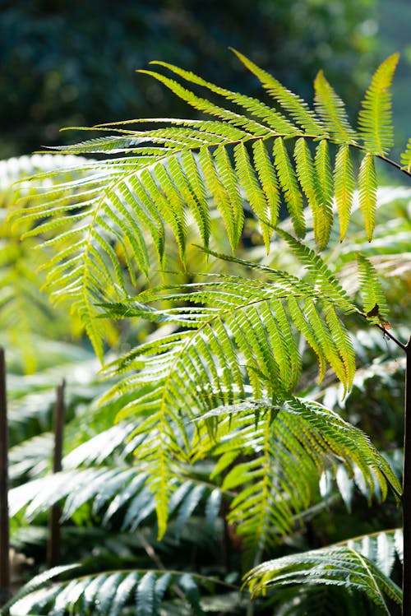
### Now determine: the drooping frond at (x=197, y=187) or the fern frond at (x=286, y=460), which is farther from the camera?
the fern frond

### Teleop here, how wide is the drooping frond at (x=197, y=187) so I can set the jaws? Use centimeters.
26.5 centimeters

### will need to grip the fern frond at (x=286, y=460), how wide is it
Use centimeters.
21.5 centimeters

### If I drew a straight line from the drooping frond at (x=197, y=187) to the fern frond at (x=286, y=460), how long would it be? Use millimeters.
549 millimeters

